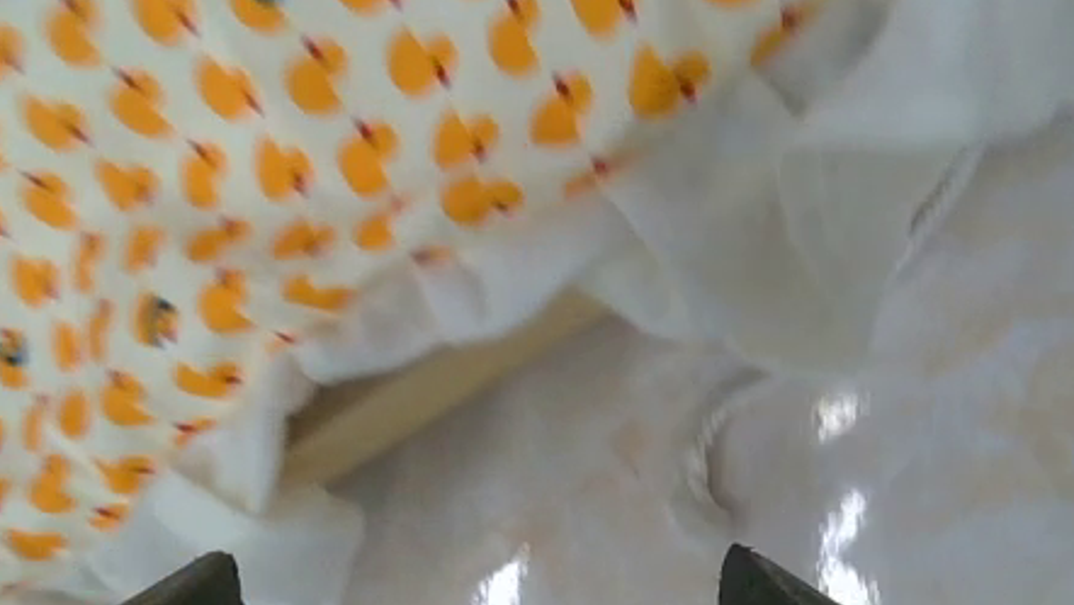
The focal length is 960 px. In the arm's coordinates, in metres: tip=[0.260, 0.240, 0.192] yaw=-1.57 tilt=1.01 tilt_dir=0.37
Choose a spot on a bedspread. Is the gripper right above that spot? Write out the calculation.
Bedspread: at (88, 120)
Going straight down, the gripper lands at: (755, 530)
Error right in the picture: about -0.128 m
Error up in the picture: about 0.102 m
Picture right, in the arm's axes = (cos(yaw), sin(yaw)) = (cos(-1.57), sin(-1.57)) = (0.001, -1.000)
Picture up, in the arm's axes = (-sin(yaw), cos(yaw)) = (1.000, 0.001)
Move = error right * picture right + error up * picture up = -0.128 * (0.001, -1.000) + 0.102 * (1.000, 0.001) = (0.102, 0.128) m
Target = tip + move = (0.260, 0.240) + (0.102, 0.128) = (0.362, 0.368) m
Length of the move = sqrt(0.102^2 + 0.128^2) = 0.164 m
Lined up (within 0.02 m)? 0.164 >= 0.02, so no
